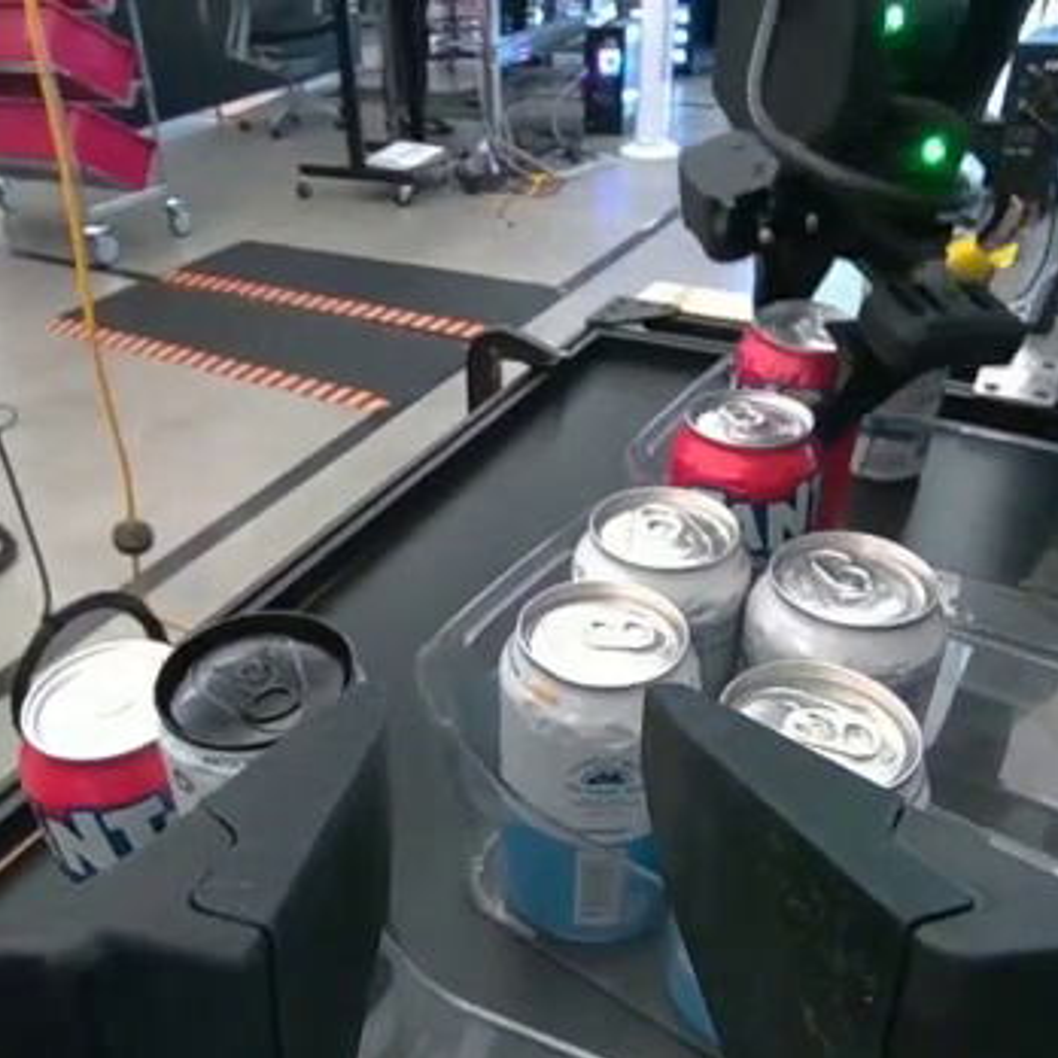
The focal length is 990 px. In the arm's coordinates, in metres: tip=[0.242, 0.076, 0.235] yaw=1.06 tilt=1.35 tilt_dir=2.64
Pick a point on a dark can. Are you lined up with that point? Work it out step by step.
Dark can: at (262, 670)
Going straight down, the gripper lands: below the image
Gap right in the image ≈ -0.066 m
Gap up in the image ≈ 0.127 m
Image right, in the arm's axes = (cos(yaw), sin(yaw)) = (cos(1.06), sin(1.06)) = (0.489, 0.872)
Image up, in the arm's axes = (-sin(yaw), cos(yaw)) = (-0.872, 0.489)
Move = gap right × image right + gap up × image up = -0.066 × (0.489, 0.872) + 0.127 × (-0.872, 0.489) = (-0.143, 0.005) m
Target = tip + move = (0.242, 0.076) + (-0.143, 0.005) = (0.099, 0.081) m
Length of the move = √((-0.143)² + 0.005²) = 0.143 m
Lined up (within 0.02 m)? 0.143 ≥ 0.02, so no
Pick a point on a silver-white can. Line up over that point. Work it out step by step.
Silver-white can: at (661, 545)
Going straight down, the gripper lands: below the image
Gap right in the image ≈ 0.061 m
Gap up in the image ≈ 0.220 m
Image right, in the arm's axes = (cos(yaw), sin(yaw)) = (cos(1.06), sin(1.06)) = (0.489, 0.872)
Image up, in the arm's axes = (-sin(yaw), cos(yaw)) = (-0.872, 0.489)
Move = gap right × image right + gap up × image up = 0.061 × (0.489, 0.872) + 0.220 × (-0.872, 0.489) = (-0.162, 0.161) m
Target = tip + move = (0.242, 0.076) + (-0.162, 0.161) = (0.080, 0.237) m
Length of the move = √((-0.162)² + 0.161²) = 0.228 m
Lined up before the move (within 0.02 m)? 0.228 ≥ 0.02, so no
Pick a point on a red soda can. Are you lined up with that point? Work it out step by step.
Red soda can: at (788, 348)
Going straight down, the gripper lands: below the image
Gap right in the image ≈ 0.143 m
Gap up in the image ≈ 0.353 m
Image right, in the arm's axes = (cos(yaw), sin(yaw)) = (cos(1.06), sin(1.06)) = (0.489, 0.872)
Image up, in the arm's axes = (-sin(yaw), cos(yaw)) = (-0.872, 0.489)
Move = gap right × image right + gap up × image up = 0.143 × (0.489, 0.872) + 0.353 × (-0.872, 0.489) = (-0.238, 0.297) m
Target = tip + move = (0.242, 0.076) + (-0.238, 0.297) = (0.004, 0.373) m
Length of the move = √((-0.238)² + 0.297²) = 0.381 m
Lined up (within 0.02 m)? 0.381 ≥ 0.02, so no
